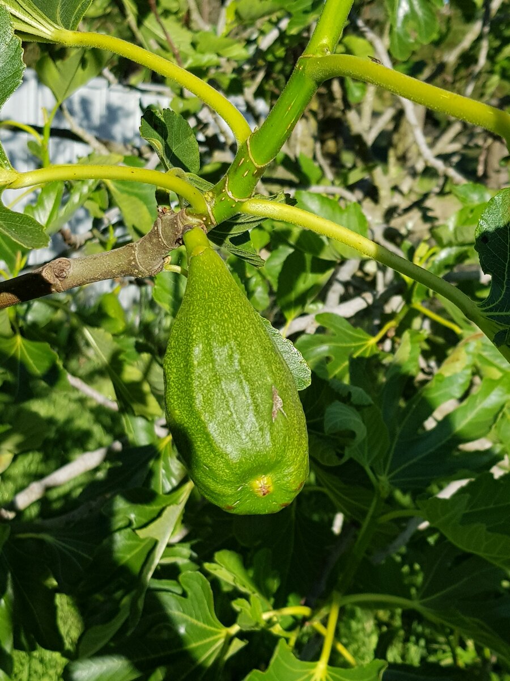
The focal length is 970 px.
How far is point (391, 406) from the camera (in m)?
0.499
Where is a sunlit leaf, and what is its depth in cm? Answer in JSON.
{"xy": [171, 139], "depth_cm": 32.2}
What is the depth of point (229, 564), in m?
0.459
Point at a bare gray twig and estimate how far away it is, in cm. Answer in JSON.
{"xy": [410, 109], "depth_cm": 65.6}
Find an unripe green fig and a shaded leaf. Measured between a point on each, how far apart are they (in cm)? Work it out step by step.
Unripe green fig: pixel (230, 395), depth ≈ 27.5 cm
Shaded leaf: pixel (70, 71), depth ≈ 50.2 cm
Gap in the image plane ≈ 17.8 cm
Depth gap = 50.2 − 27.5 = 22.7 cm
Total distance = √(gap in the image plane² + depth gap²) = √(17.8² + 22.7²) = 28.8 cm
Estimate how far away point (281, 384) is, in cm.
27.9
